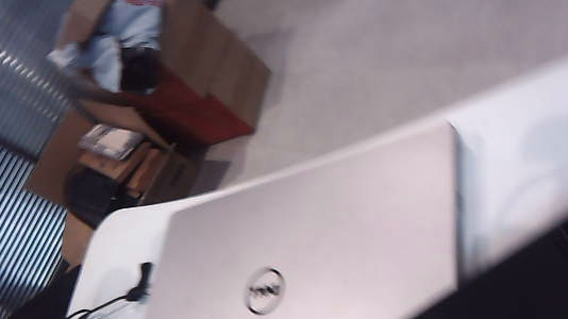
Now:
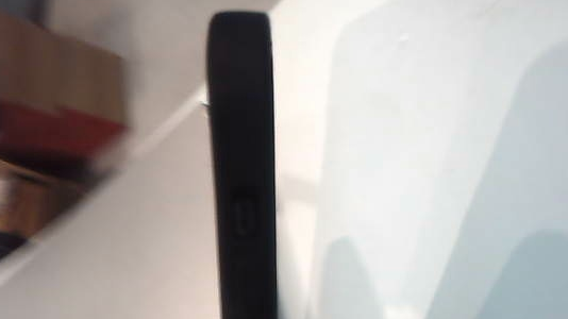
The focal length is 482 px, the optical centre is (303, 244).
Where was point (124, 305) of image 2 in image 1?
[325, 249]
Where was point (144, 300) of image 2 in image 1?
[346, 250]
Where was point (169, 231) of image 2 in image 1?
[388, 206]
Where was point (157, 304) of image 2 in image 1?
[359, 255]
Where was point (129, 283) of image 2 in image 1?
[335, 234]
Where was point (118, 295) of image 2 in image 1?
[321, 240]
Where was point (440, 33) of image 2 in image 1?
out of view
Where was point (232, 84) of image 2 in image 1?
moved
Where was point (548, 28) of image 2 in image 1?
out of view
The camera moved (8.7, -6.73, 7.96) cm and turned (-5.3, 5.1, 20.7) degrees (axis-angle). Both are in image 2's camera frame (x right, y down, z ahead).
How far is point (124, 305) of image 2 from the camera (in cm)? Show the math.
Same point in image 1: (325, 249)
Lens distortion: small
Corrected for the turn = (325, 249) rotated by (5.3, -5.1, -20.7) degrees = (275, 205)
Parallax in x = 275 - 124 = 151 px
Pixels from centre = 275 - 303 = -28 px
Depth = (focal length * move right - pixels from centre * move ahead) / parallax = (482 * 8.7 - (-28) * 7.96) / 151 = (4193.4 - (-222.88)) / 151 = 4416.28 / 151 = 29.2 cm
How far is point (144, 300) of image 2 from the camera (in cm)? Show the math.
Same point in image 1: (346, 250)
Lens distortion: small
Corrected for the turn = (346, 250) rotated by (5.3, -5.1, -20.7) degrees = (295, 198)
Parallax in x = 295 - 144 = 151 px
Pixels from centre = 295 - 303 = -8 px
Depth = (focal length * move right - pixels from centre * move ahead) / parallax = (482 * 8.7 - (-8) * 7.96) / 151 = (4193.4 - (-63.68)) / 151 = 4257.08 / 151 = 28.2 cm
